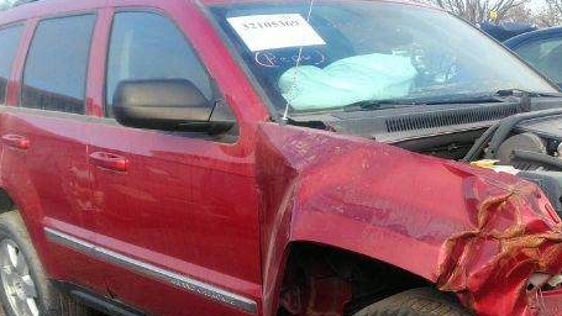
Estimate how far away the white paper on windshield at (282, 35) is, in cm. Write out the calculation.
Endpoints: (226, 18), (325, 42)
Physical span ≈ 40.3 cm
Apparent span = sqrt((325 - 226)^2 + (42 - 18)^2) = 102 px
Focal length ≈ 750 px
Depth = focal length * physical span / apparent span = 750 * 40.3 / 102 = 296.3 cm
